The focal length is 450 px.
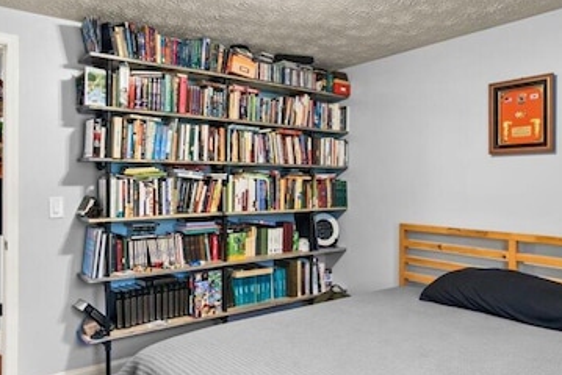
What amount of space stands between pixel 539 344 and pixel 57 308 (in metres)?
2.60

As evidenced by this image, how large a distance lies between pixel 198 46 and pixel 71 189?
4.12 ft

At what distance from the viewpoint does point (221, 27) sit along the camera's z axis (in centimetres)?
286

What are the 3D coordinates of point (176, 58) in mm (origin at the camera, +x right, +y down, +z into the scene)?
(-699, -856, 2924)

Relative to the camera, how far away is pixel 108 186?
2.68 meters

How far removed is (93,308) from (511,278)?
2448 millimetres

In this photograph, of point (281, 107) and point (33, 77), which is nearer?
point (33, 77)

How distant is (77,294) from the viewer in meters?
2.79

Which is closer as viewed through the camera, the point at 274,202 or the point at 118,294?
the point at 118,294

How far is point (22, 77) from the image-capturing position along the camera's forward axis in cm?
256

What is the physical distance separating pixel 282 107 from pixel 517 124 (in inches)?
63.0

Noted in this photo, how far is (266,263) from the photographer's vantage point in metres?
3.60

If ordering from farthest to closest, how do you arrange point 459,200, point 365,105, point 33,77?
point 365,105 → point 459,200 → point 33,77

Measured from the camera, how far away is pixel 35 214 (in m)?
2.63

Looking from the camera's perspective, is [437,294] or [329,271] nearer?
[437,294]

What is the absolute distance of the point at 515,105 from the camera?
2.86 meters

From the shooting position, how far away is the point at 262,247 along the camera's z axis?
11.3 ft

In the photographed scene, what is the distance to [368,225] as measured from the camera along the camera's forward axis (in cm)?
374

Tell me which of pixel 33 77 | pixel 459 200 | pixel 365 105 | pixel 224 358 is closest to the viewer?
pixel 224 358

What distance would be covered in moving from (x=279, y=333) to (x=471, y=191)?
1738mm

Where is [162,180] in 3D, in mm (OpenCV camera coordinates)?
(-782, -49, 2900)

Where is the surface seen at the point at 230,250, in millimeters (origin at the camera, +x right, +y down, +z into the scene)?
(-370, 454, 3249)

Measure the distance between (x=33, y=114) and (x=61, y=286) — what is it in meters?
1.06
